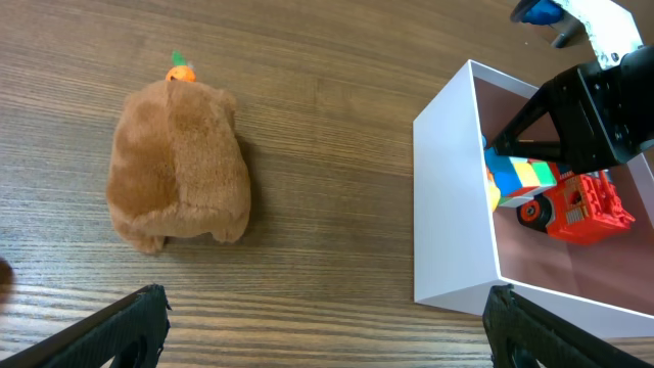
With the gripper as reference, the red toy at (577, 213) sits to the right.
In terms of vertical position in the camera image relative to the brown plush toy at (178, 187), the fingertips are further down.
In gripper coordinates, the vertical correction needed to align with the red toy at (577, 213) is 7.9 cm down.
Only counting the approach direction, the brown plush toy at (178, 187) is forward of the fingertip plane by 8.2 cm.
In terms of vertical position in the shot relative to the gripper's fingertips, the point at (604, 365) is further down.
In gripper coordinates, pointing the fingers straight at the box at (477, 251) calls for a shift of 9.6 cm right and 5.8 cm down.
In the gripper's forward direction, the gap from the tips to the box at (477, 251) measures 9.9 cm.
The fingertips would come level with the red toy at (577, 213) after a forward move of 18.1 cm.
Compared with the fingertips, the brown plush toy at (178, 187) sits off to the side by 7.6 cm left.
